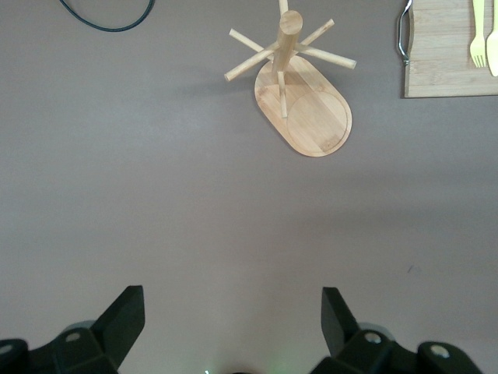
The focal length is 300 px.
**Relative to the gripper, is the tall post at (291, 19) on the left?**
no

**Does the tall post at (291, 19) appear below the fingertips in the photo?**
no

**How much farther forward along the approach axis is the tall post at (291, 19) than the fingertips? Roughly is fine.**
16 centimetres

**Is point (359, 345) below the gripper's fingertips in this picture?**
yes

